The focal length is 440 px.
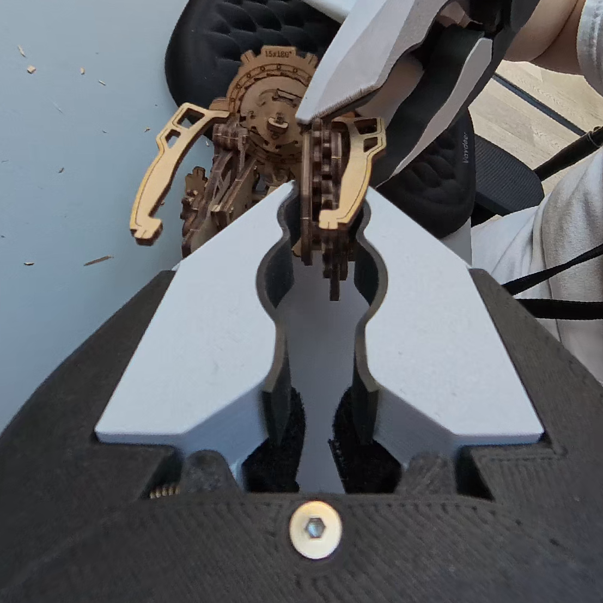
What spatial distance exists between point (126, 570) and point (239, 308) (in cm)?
4.4

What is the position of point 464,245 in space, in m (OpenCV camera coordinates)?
(0.095, -0.034, 0.248)

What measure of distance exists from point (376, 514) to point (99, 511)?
3.5 cm

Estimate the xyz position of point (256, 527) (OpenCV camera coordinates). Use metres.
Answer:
(-0.005, 0.025, 0.056)

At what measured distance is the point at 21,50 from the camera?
16.2 centimetres

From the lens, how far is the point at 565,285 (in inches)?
10.74

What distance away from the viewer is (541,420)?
68 millimetres

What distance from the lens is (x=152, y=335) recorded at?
0.276 feet

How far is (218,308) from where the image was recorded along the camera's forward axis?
0.289 feet

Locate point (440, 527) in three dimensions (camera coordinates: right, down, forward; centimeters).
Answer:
(1.6, 2.5, 5.5)

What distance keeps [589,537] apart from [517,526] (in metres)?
0.01

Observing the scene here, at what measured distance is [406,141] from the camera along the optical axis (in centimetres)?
16.6

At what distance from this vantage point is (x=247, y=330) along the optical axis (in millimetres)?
84

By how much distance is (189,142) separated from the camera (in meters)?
0.14

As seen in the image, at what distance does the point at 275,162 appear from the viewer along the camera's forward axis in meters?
0.15
